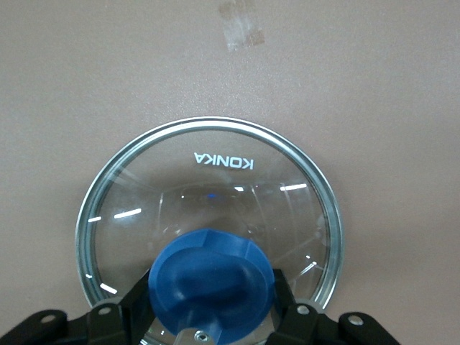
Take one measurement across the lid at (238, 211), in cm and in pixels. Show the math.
True span ~ 16.6 cm
Endpoints: (81, 210), (339, 213)
Span in the image = sqrt((339 - 81)**2 + (213 - 210)**2) = 258 px
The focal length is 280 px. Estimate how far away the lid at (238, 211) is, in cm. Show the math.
Distance from the camera = focal length * true span / span in the image = 280 * 16.6 / 258 = 18.0 cm
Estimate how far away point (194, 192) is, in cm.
17.8
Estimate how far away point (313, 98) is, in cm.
18.3
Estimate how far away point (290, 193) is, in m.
0.18
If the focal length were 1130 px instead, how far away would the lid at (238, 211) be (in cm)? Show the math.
Distance from the camera = focal length * true span / span in the image = 1130 * 16.6 / 258 = 72.7 cm
